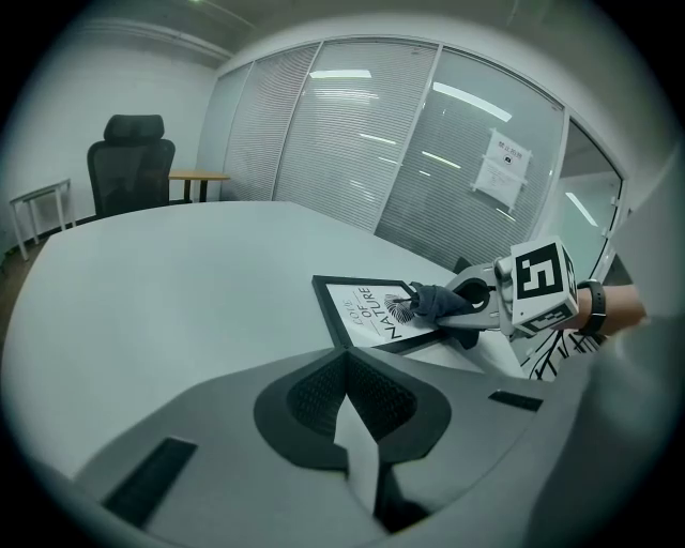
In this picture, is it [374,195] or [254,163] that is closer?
[374,195]

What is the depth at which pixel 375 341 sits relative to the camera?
17.6 cm

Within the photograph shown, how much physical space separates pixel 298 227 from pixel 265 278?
0.313m

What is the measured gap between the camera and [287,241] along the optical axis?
14.76 inches

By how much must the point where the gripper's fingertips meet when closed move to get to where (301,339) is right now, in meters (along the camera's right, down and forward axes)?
(-0.053, 0.020, 0.047)

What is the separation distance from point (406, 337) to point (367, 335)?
57mm

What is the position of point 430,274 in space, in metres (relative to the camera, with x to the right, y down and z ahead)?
(0.288, 0.018, 0.504)

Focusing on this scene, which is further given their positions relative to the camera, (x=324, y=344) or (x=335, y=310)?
(x=335, y=310)

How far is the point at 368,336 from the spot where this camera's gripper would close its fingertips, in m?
0.078

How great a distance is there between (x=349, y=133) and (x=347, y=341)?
5.005ft

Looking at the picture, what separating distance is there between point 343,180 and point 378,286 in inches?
48.60

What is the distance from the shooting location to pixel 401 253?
634 mm

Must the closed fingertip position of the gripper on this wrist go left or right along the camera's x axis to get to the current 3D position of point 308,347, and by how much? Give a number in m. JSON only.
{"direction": "left", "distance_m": 0.044}

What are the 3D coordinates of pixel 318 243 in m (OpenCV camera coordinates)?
(-0.069, -0.068, 0.421)

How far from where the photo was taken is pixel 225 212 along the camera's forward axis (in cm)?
43.0

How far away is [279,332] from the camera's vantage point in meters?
0.156

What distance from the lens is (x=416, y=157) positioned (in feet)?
3.317

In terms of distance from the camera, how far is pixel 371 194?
1211 mm

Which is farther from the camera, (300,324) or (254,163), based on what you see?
(254,163)

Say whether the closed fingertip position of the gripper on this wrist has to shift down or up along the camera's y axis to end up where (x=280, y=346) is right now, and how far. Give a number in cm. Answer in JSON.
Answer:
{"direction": "down", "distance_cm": 2.1}

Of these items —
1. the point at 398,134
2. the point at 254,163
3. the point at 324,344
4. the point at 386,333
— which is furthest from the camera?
the point at 254,163

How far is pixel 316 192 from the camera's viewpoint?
53.91 inches

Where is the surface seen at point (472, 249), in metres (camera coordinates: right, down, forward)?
(0.994, -0.150, 1.064)

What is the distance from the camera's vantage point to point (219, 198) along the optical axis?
1897mm

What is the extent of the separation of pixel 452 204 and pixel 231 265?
53.20 inches

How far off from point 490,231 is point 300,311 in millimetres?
1438

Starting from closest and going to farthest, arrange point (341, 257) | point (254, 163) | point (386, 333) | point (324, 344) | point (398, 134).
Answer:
point (324, 344), point (386, 333), point (341, 257), point (398, 134), point (254, 163)
